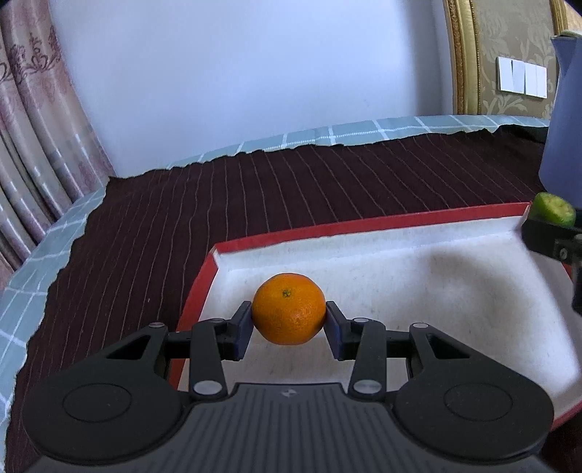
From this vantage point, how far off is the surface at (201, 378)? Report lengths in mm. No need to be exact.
64 mm
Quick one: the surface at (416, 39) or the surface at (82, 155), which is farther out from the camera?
the surface at (82, 155)
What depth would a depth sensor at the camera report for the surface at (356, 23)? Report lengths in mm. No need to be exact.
504 mm
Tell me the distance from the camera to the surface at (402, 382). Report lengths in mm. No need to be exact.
141 mm
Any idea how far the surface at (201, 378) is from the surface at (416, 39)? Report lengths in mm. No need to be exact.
783 mm
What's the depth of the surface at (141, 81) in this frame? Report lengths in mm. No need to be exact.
674 mm
